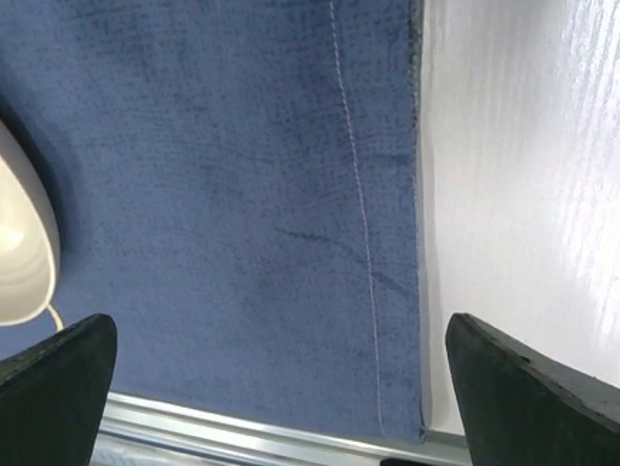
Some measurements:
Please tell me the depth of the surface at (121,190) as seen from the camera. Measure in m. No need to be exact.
0.25
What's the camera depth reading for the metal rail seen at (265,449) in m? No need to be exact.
0.39
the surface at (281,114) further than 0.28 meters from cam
No
